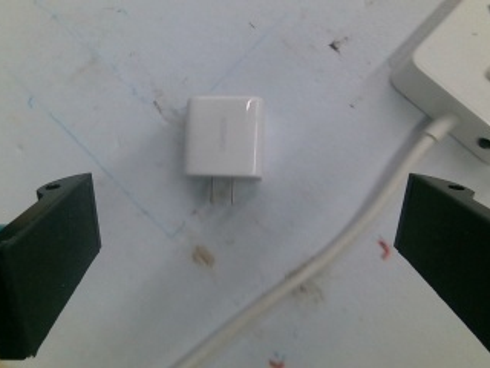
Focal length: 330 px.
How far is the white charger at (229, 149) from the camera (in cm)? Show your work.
Actual size: about 4.5 cm
Opposite edges: (186, 149), (262, 149)
Size in the image = 262 - 186 = 76 px
Distance = focal length * actual size / size in the image = 330 * 4.5 / 76 = 19.5 cm
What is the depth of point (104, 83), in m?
0.236
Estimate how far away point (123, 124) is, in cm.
23.1
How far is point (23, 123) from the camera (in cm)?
23.8
